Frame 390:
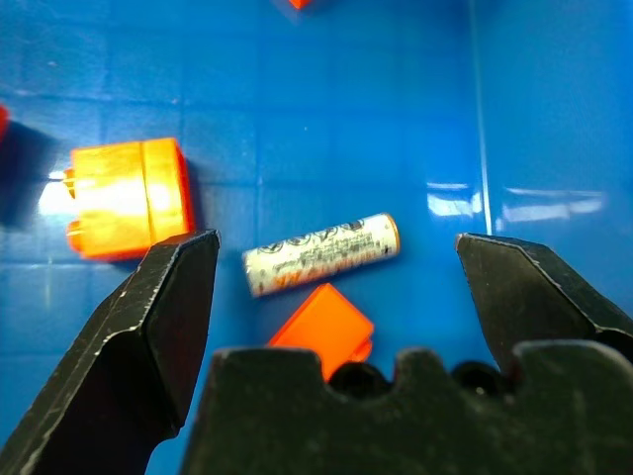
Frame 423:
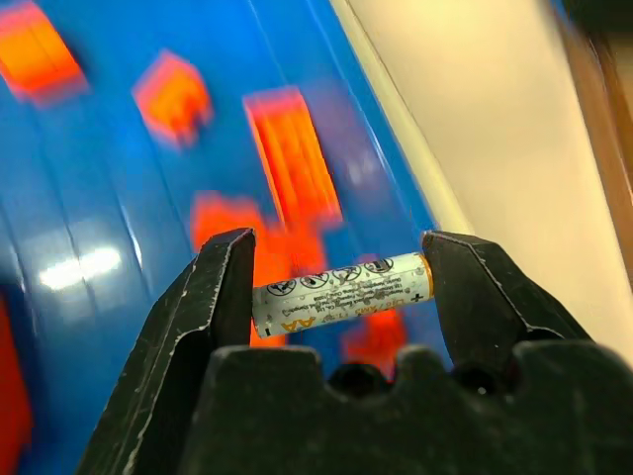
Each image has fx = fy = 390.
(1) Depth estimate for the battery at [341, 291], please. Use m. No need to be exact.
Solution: 0.10 m
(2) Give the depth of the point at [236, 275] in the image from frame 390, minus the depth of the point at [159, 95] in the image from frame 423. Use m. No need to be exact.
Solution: -0.08 m
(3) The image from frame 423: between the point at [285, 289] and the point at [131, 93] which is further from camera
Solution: the point at [131, 93]
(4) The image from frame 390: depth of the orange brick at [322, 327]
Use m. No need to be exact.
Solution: 0.11 m
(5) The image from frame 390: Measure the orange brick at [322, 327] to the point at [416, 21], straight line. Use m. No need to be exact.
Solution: 0.12 m
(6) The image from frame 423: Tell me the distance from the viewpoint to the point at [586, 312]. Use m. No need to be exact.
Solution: 0.22 m
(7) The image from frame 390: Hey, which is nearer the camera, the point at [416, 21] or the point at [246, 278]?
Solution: the point at [246, 278]
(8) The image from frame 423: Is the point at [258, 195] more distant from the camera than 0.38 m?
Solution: no
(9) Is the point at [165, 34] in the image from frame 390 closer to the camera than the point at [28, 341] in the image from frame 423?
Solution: yes
